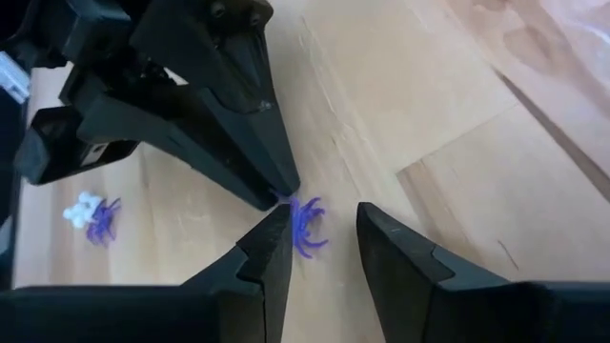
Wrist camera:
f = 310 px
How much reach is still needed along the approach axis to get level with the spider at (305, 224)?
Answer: 1.4 centimeters
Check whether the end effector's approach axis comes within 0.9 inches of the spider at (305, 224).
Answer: yes
